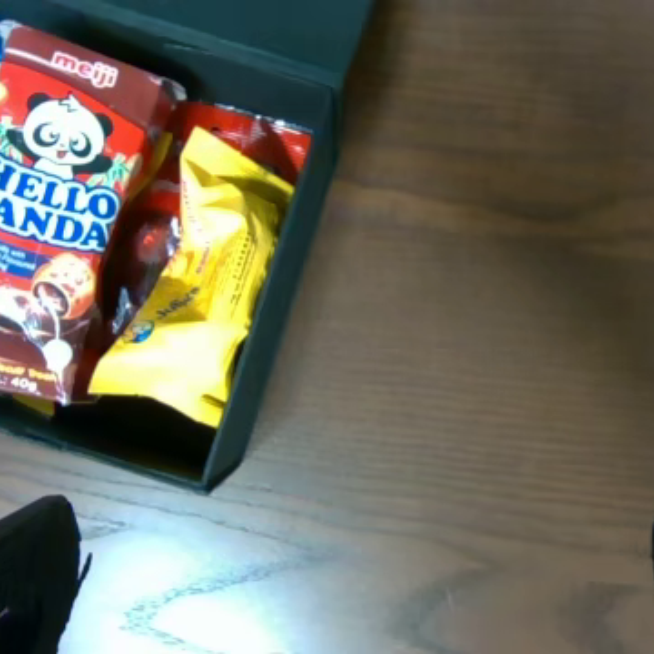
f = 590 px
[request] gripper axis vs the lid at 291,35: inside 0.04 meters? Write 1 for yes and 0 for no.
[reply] 0
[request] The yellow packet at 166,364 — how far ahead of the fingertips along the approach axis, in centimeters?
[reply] 13.9
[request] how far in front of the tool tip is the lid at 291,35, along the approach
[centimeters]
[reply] 21.6
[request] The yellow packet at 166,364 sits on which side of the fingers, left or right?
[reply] left
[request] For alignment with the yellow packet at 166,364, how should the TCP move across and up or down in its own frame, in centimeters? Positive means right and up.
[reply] [-7.8, -4.3]
